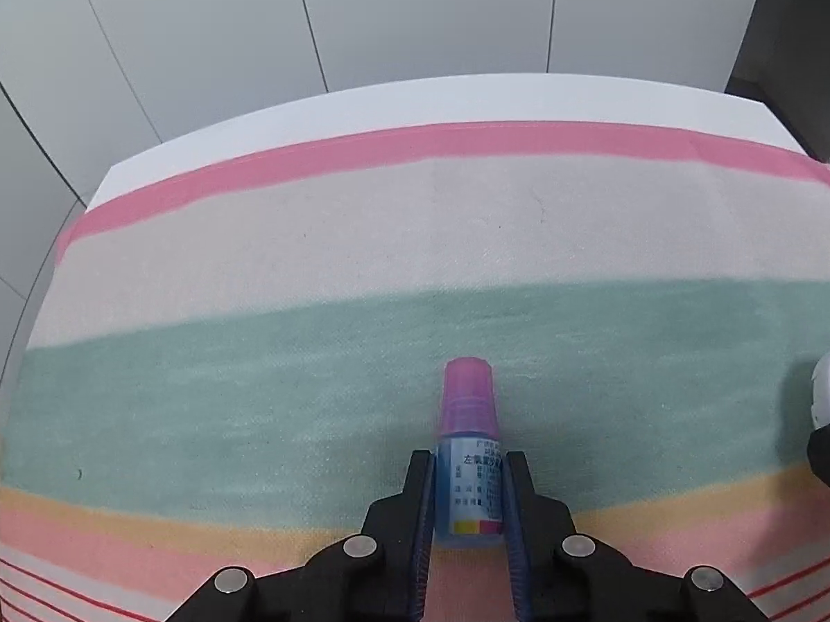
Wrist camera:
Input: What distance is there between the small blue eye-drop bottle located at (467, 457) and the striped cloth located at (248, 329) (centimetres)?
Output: That's roughly 10.4 cm.
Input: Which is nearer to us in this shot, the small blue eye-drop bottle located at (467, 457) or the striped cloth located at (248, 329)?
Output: Looks like the small blue eye-drop bottle.
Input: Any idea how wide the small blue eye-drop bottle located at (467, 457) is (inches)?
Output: Roughly 0.7 in.
